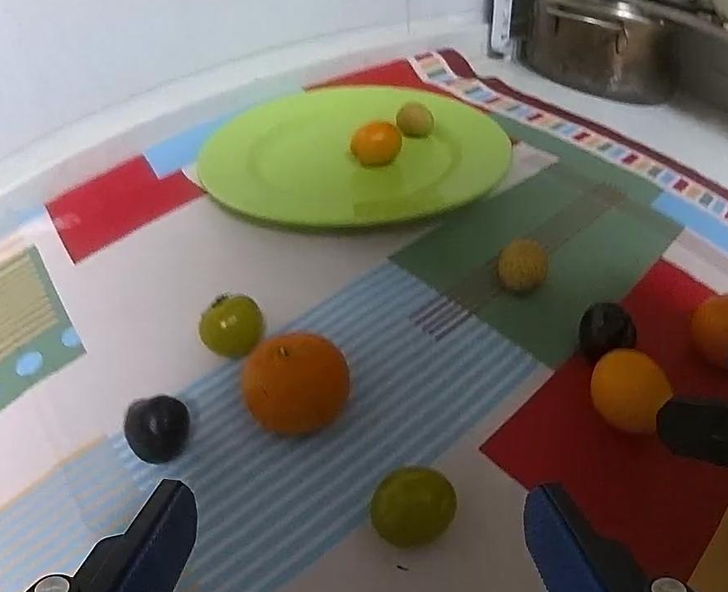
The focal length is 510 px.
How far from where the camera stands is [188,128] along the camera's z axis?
1.248 ft

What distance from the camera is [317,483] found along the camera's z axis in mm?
179

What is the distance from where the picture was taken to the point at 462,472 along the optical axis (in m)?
0.180

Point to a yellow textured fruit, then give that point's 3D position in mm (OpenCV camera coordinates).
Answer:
(522,265), at (77, -16, 239)

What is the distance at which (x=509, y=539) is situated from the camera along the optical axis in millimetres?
158

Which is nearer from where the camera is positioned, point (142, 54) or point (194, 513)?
point (194, 513)

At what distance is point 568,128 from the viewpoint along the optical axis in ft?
1.364

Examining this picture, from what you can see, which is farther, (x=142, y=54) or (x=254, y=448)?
(x=142, y=54)

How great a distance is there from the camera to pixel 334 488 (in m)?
0.177

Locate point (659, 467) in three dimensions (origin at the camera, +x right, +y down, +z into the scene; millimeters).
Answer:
(122, 67, 173)

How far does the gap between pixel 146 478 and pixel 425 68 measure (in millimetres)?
462

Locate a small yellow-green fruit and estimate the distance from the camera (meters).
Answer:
(415, 119), 0.367 meters

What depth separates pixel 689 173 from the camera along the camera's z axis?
365 mm

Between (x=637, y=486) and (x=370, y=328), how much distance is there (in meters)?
0.138

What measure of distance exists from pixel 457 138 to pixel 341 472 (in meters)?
0.272

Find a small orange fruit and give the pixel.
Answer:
(374, 143)

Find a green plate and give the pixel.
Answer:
(283,180)

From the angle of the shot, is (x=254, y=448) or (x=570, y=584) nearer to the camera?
(x=570, y=584)

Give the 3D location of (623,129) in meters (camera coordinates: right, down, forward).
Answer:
(0.247, -0.165, 0.423)

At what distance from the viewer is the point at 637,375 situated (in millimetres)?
176

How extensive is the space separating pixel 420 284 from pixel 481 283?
3.2 cm
